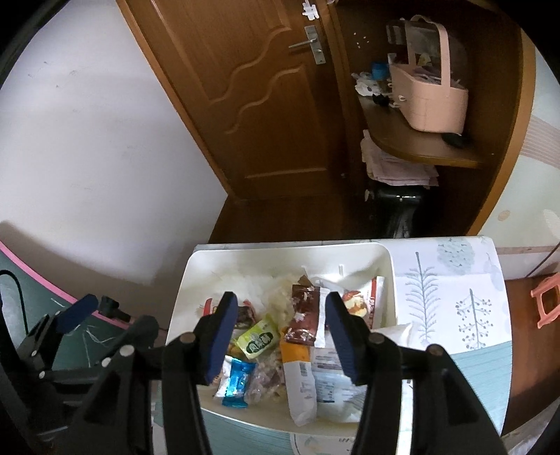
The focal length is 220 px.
Q: Please estimate how far the surface at (398, 234) lies from the surface at (253, 268). Use mm. Just the number.
A: 783
Q: What's the distance from my viewpoint to the surface at (398, 234) (mm)? Just the number.
A: 877
Q: Tell me the distance from the viewpoint to the surface at (253, 268). Use mm. Just the number.
A: 360
Q: Which has the larger distance to the camera, the surface at (378, 134) or the surface at (445, 295)?
A: surface at (378, 134)
Q: Say how far the surface at (356, 112) is from the surface at (355, 335). Use mm. Just the number.
A: 1030
Q: Tell me which of the surface at (197, 163) and the surface at (355, 335) sits nearer to the lens.
A: surface at (355, 335)
Q: How far from the camera would you say the surface at (356, 112) is (mm)? Just the number.
A: 826
